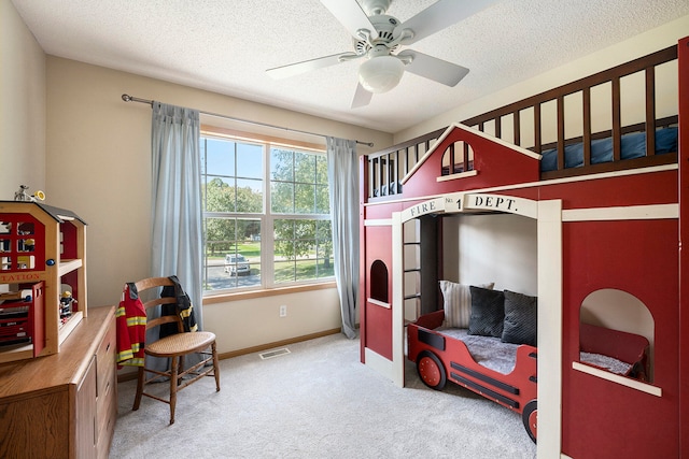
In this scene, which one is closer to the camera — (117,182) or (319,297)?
(117,182)

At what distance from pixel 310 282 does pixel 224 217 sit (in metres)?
1.24

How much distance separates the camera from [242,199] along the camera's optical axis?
3193 mm

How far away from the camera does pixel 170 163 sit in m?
2.63

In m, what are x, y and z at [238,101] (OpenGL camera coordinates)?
(-1.10, 1.33, -3.06)

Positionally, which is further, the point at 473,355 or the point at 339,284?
the point at 339,284

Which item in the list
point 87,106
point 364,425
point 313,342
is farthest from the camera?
point 313,342

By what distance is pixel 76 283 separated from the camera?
1820 mm

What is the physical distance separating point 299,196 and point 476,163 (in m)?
2.13

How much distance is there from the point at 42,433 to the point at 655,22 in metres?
3.84

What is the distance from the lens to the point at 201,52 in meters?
2.27

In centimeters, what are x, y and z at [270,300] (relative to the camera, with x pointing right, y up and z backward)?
(-81, -78, -326)

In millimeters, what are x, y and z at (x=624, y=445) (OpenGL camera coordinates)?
(1269, -979, -1338)

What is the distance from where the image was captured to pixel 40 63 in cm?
217

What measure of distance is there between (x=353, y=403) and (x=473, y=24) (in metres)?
2.80

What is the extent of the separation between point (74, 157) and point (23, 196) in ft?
3.25

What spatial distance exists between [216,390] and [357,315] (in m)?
1.88

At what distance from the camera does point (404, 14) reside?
1.90 meters

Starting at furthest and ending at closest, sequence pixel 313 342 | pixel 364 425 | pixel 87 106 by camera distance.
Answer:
pixel 313 342 → pixel 87 106 → pixel 364 425

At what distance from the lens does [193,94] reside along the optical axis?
2.83 meters

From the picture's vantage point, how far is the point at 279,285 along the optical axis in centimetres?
339

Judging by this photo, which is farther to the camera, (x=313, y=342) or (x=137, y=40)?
(x=313, y=342)

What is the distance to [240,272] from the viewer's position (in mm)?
3172
